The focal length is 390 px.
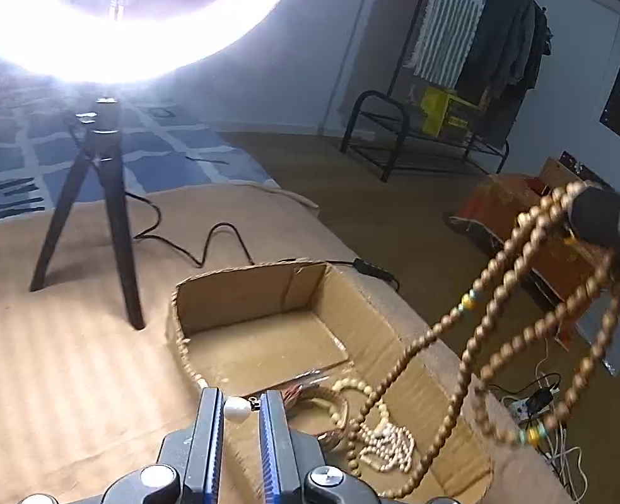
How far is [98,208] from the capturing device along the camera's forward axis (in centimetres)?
45.7

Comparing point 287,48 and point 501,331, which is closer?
point 501,331

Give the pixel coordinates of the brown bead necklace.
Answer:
(469, 364)

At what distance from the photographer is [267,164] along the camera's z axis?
5.248ft

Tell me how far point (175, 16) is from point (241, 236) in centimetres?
31.0

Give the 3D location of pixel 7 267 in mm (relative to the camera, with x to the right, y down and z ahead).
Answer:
(-319, 6, 325)

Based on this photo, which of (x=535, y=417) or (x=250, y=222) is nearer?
(x=250, y=222)

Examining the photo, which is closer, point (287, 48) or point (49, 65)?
point (49, 65)

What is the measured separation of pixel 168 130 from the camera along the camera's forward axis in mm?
775

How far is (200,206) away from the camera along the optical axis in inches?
20.97

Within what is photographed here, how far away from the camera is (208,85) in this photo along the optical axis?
157.2cm

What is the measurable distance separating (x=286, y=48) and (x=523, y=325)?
1.548 m

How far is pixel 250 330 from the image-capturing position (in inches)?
14.10

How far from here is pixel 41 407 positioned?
0.226m

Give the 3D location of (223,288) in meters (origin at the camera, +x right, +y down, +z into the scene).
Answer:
(-0.075, 0.031, 0.330)

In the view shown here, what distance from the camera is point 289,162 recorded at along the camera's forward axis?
66.51 inches

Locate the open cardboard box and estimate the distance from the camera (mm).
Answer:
(369, 308), 353 mm

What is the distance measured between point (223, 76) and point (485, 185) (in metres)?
1.220

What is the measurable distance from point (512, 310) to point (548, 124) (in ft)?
6.482
